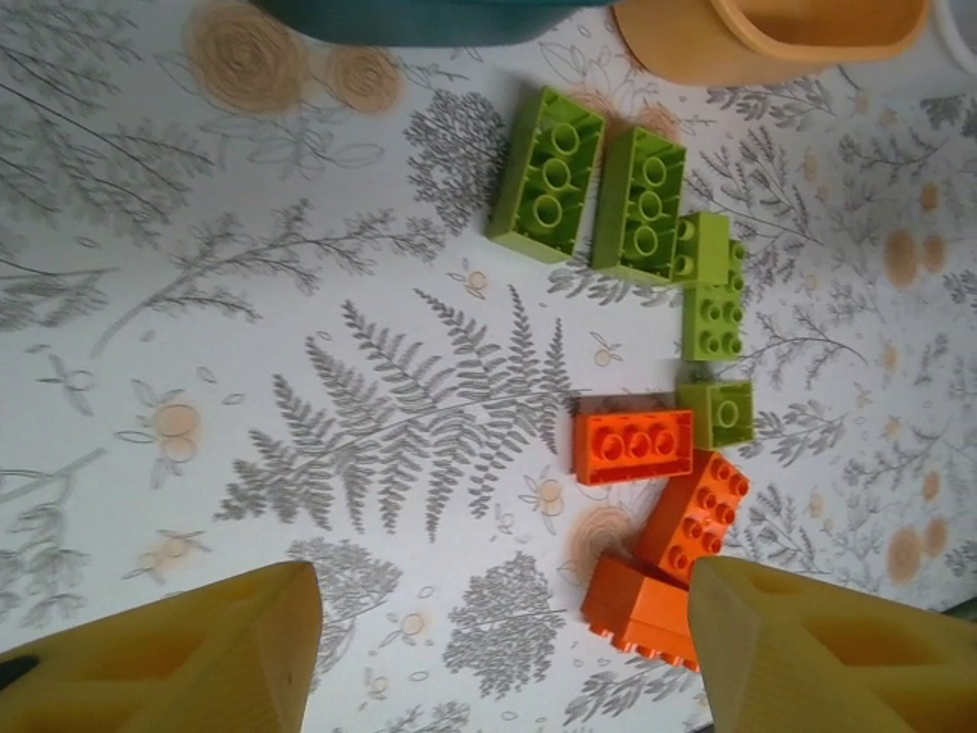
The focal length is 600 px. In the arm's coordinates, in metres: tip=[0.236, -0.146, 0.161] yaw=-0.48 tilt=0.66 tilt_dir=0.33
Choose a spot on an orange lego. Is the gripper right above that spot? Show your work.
Orange lego: at (622, 446)
Going straight down, the gripper lands at: (319, 465)
Error right in the image ≈ 0.134 m
Error up in the image ≈ -0.001 m
Image right, in the arm's axes = (cos(yaw), sin(yaw)) = (cos(-0.48), sin(-0.48)) = (0.887, -0.462)
Image up, in the arm's axes = (-sin(yaw), cos(yaw)) = (0.462, 0.887)
Move = error right · image right + error up · image up = 0.134 · (0.887, -0.462) + (-0.001) · (0.462, 0.887) = (0.118, -0.063) m
New position = tip + move = (0.236, -0.146) + (0.118, -0.063) = (0.354, -0.209) m
Distance to move = √(0.118² + (-0.063)²) = 0.134 m
Lined up (within 0.02 m)? 0.134 ≥ 0.02, so no
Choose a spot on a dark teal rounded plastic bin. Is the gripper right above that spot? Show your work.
Dark teal rounded plastic bin: at (429, 29)
Going straight down, the gripper lands at: (319, 465)
Error right in the image ≈ 0.033 m
Error up in the image ≈ 0.155 m
Image right, in the arm's axes = (cos(yaw), sin(yaw)) = (cos(-0.48), sin(-0.48)) = (0.887, -0.462)
Image up, in the arm's axes = (-sin(yaw), cos(yaw)) = (0.462, 0.887)
Move = error right · image right + error up · image up = 0.033 · (0.887, -0.462) + 0.155 · (0.462, 0.887) = (0.101, 0.122) m
New position = tip + move = (0.236, -0.146) + (0.101, 0.122) = (0.337, -0.024) m
Distance to move = √(0.101² + 0.122²) = 0.158 m
Lined up (within 0.02 m)? 0.158 ≥ 0.02, so no
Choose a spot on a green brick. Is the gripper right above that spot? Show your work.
Green brick: at (557, 133)
Going straight down, the gripper lands at: (319, 465)
Error right in the image ≈ 0.096 m
Error up in the image ≈ 0.134 m
Image right, in the arm's axes = (cos(yaw), sin(yaw)) = (cos(-0.48), sin(-0.48)) = (0.887, -0.462)
Image up, in the arm's axes = (-sin(yaw), cos(yaw)) = (0.462, 0.887)
Move = error right · image right + error up · image up = 0.096 · (0.887, -0.462) + 0.134 · (0.462, 0.887) = (0.147, 0.075) m
New position = tip + move = (0.236, -0.146) + (0.147, 0.075) = (0.383, -0.071) m
Distance to move = √(0.147² + 0.075²) = 0.165 m
Lined up (within 0.02 m)? 0.165 ≥ 0.02, so no
